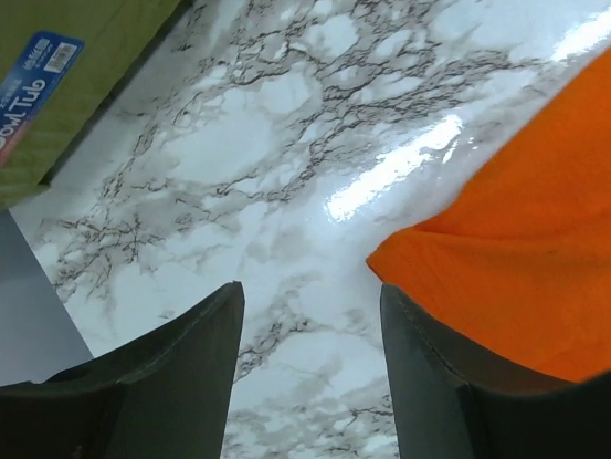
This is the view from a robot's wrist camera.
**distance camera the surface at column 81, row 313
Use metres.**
0.349

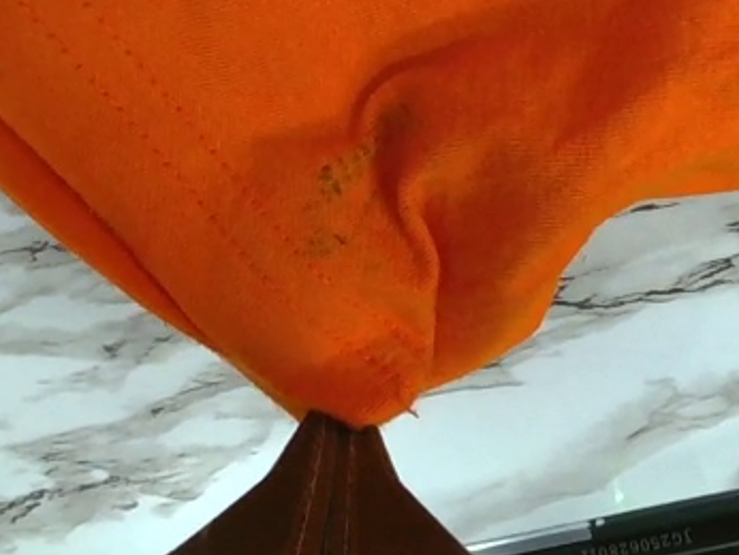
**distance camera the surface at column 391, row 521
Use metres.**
0.091

